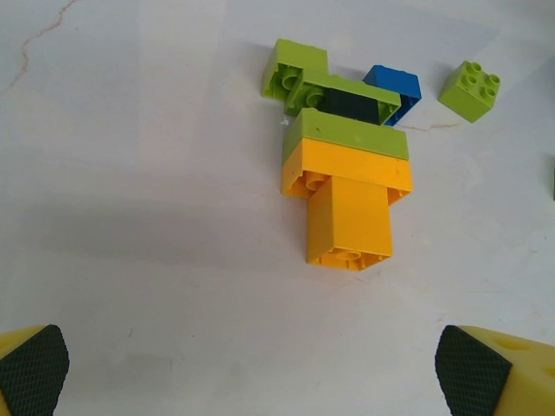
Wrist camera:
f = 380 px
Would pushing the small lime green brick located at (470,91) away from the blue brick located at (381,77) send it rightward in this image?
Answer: yes
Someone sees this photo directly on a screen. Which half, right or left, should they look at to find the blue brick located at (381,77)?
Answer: right
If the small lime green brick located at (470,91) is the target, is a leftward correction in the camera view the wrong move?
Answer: yes
